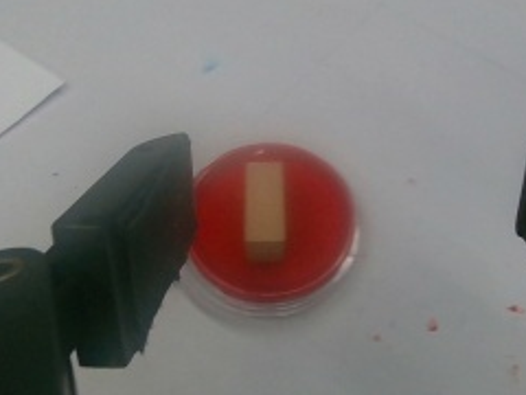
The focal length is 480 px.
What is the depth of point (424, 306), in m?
0.21
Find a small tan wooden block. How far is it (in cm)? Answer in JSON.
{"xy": [264, 211], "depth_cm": 18.1}
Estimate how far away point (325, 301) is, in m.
0.20
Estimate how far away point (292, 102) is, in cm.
26.3
